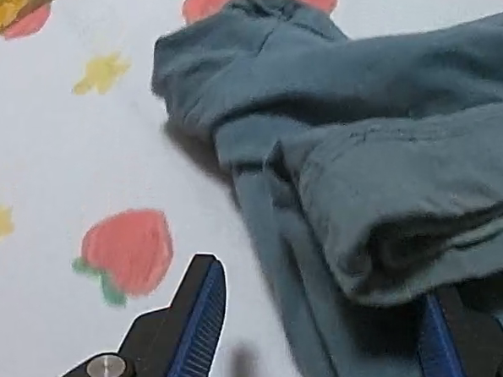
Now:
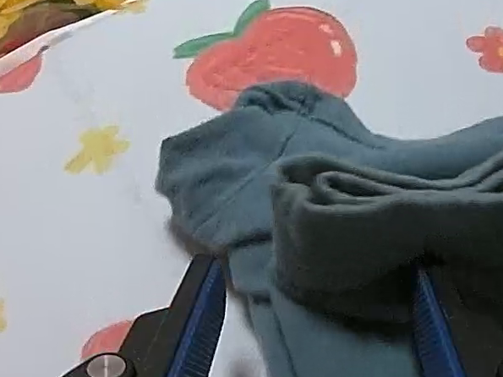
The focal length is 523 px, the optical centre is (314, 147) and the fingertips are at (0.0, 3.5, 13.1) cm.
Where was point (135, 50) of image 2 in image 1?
out of view
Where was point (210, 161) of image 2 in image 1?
[196, 54]
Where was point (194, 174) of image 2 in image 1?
[182, 66]
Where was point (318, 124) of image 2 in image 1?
[297, 27]
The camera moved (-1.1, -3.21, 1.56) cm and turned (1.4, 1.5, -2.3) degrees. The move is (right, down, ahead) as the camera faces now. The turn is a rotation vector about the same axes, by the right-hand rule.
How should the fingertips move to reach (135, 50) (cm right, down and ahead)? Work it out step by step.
In image 1: out of view, so can't triangulate
Depth ≈ 23.7 cm
Right of the camera ≈ -8.6 cm
Down from the camera ≈ -4.7 cm
Offset = (right, down, depth) - fingertips = (-8.6, -4.7, 23.7) - (0.0, 3.5, 13.1) = (-8.6, -8.2, 10.6) cm
Would closing now pinch that exact spot? no
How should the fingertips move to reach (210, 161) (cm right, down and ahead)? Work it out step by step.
In image 1: (196, 54)
Lens distortion: small
Corrected for the turn = (196, 54) rotated by (-1.4, -1.5, 2.3) degrees = (186, 62)
Shift in y = 62 - 161 = -99 px
Pixels from centre = 62 - 147 = -85 px
Depth = (focal length × move down - pixels from centre × move ahead) / shift = (523 × (-3.21) - (-85) × 1.56) / (-99) = (-1678.83 - (-132.6)) / (-99) = -1546.23 / (-99) = 15.6 cm
Right of the camera = (x - centre x) × depth / focal length = (210 - 314) × 15.6 / 523 = -3.1 cm
Down from the camera = (y - centre y) × depth / focal length = (161 - 147) × 15.6 / 523 = 0.4 cm
Offset = (right, down, depth) - fingertips = (-3.1, 0.4, 15.6) - (0.0, 3.5, 13.1) = (-3.1, -3.1, 2.5) cm
Would closing now pinch that exact spot? no
